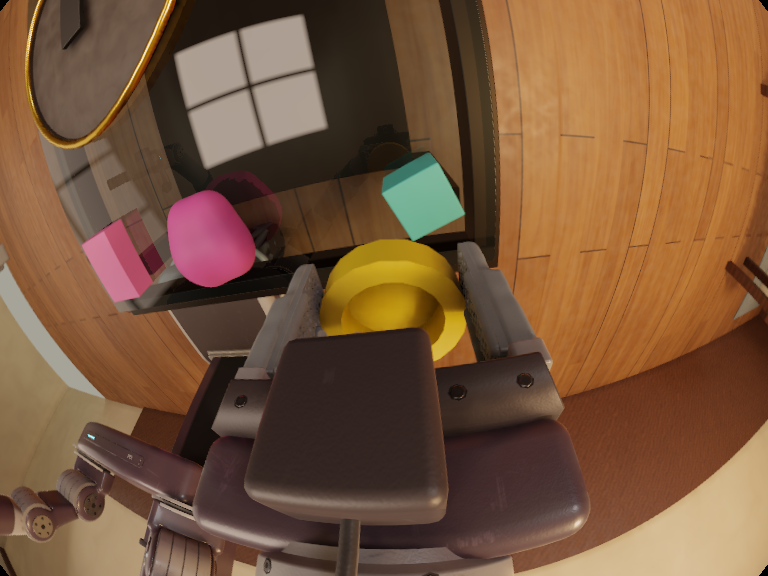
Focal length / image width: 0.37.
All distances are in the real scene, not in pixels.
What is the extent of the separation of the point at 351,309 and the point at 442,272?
2.58 inches

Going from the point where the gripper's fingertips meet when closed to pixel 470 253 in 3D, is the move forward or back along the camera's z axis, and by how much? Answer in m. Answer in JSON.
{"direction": "back", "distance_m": 0.024}

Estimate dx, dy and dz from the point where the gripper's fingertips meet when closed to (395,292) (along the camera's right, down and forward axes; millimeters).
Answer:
(4, 10, 7)

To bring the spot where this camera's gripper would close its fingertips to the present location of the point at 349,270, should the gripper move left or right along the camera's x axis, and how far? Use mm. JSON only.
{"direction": "left", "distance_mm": 18}

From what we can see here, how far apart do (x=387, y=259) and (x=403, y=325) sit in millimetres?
64

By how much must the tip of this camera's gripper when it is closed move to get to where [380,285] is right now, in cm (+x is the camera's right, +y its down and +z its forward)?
(-0.4, 0.6, 0.5)

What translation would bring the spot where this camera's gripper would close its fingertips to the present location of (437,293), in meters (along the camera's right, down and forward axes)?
(0.024, 0.010, -0.020)

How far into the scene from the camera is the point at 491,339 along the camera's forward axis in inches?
3.55

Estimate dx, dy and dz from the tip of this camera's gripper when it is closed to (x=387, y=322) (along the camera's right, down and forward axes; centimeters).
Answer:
(0.0, 3.0, 2.1)

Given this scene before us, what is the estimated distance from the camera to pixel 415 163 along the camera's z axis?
273 mm

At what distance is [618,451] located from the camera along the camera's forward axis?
3.389 feet

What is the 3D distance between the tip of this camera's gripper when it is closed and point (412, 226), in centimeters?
13.0

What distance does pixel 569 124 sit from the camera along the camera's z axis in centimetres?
59.8

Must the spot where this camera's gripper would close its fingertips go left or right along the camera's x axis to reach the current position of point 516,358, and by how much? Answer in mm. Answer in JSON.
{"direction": "right", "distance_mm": 33}

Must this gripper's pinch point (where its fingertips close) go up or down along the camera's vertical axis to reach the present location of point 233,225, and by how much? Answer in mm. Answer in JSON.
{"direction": "up", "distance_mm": 60}

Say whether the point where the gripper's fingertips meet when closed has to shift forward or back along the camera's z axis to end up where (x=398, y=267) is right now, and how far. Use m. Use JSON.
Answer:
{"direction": "back", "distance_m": 0.028}

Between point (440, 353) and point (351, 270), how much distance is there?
7.5 cm

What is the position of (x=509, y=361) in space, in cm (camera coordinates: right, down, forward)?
(3.3, 2.0, 6.9)

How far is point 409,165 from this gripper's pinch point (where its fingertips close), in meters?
0.173

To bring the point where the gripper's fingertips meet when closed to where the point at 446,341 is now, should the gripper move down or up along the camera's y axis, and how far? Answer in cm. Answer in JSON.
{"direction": "down", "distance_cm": 3.8}
